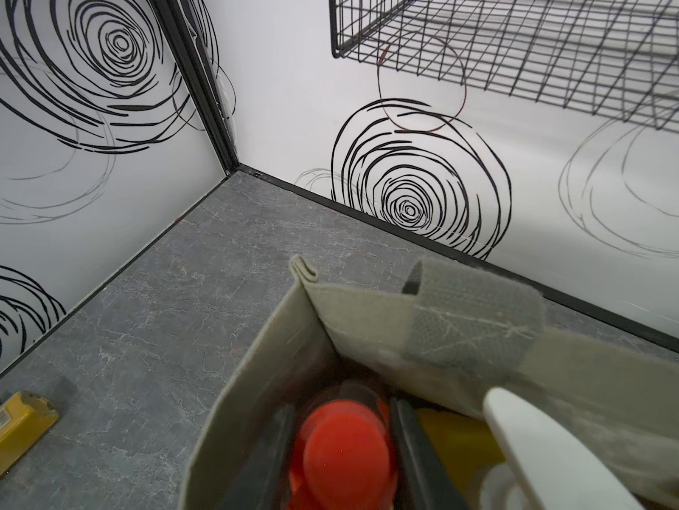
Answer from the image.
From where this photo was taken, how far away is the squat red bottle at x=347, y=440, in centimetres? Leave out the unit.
7.6
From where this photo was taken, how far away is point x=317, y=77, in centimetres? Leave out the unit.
44.1
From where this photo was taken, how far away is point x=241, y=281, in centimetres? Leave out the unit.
46.2
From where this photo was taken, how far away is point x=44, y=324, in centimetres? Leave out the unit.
48.0
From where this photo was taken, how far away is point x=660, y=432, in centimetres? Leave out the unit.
9.0
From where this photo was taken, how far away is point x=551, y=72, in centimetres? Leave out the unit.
28.8
